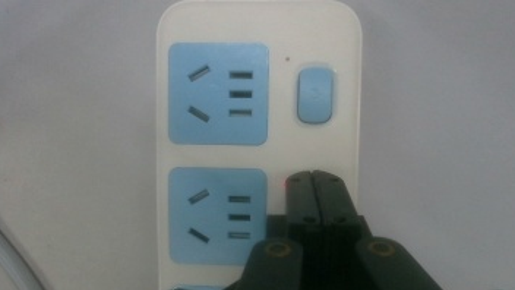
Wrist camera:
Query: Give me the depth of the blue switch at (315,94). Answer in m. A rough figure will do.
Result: 0.11 meters.
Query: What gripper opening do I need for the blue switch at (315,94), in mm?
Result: 12 millimeters.
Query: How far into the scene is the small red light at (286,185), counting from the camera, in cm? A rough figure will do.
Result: 11 centimeters.
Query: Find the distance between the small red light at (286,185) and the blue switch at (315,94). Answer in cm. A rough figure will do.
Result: 3 centimeters.
